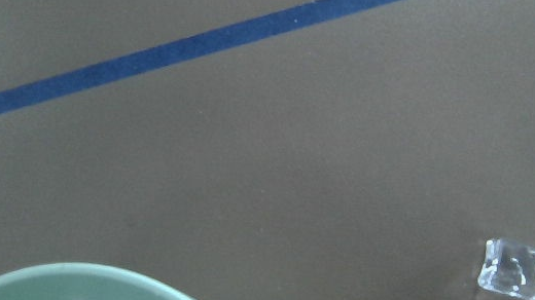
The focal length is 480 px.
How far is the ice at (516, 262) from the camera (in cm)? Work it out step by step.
Physical span ~ 2.0 cm
Edge pixels: (509, 295), (521, 243)
Span in the image = sqrt((521 - 509)**2 + (295 - 243)**2) = 53 px
Distance from the camera = focal length * physical span / span in the image = 480 * 2.0 / 53 = 18.1 cm
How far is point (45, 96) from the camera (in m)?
0.21
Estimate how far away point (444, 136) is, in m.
0.18
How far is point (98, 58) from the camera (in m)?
0.21
